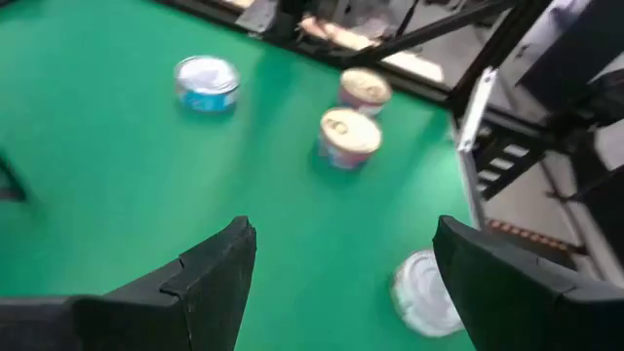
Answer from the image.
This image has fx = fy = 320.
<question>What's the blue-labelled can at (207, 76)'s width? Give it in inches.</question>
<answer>3.1 in</answer>
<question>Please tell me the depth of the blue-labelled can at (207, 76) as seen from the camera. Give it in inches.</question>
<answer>16.5 in</answer>
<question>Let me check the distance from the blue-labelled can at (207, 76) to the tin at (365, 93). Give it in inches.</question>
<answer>9.4 in</answer>
